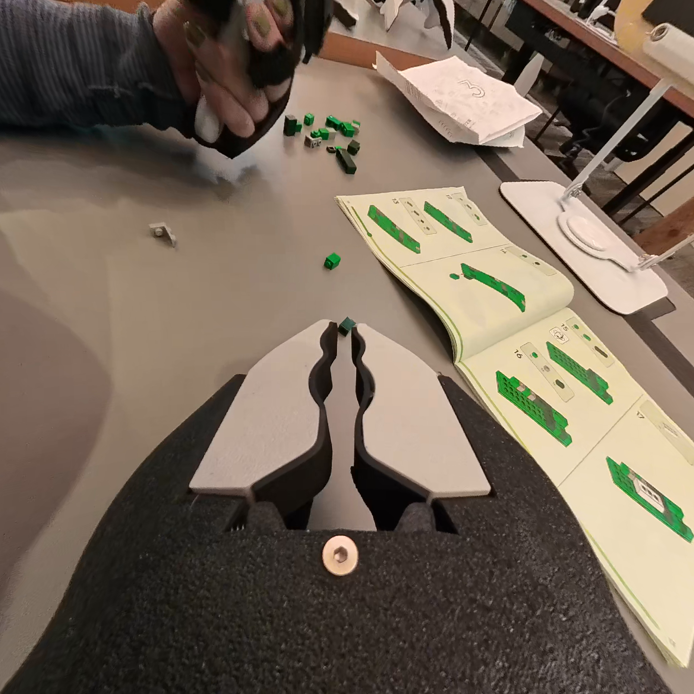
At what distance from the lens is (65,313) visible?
0.162m

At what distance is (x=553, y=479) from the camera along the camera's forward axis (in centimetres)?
20.2

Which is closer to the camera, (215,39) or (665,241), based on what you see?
(215,39)

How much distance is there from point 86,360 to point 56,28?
21.4 cm

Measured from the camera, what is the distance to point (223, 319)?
0.189 meters

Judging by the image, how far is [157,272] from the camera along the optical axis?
0.192 metres

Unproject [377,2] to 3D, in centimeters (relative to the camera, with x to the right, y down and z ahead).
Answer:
(5.8, -66.4, 58.0)

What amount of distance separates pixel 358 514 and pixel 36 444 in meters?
0.153

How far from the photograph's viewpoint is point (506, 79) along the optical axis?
6.028 ft

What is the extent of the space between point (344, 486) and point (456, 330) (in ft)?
0.443

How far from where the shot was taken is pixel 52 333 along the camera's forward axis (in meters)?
0.155

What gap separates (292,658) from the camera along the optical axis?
39 millimetres

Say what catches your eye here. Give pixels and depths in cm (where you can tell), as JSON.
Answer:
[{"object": "open instruction booklet", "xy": [528, 338], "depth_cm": 26.7}, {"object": "small dark green brick", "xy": [346, 325]}, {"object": "brighter green single-stud brick", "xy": [331, 260], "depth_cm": 23.3}]

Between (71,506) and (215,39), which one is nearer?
(71,506)

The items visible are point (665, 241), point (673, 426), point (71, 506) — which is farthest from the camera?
point (665, 241)

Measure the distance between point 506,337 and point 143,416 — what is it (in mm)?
266

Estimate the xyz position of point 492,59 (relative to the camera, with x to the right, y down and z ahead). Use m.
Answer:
(1.816, -3.591, 3.776)

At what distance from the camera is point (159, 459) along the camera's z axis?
6.8cm
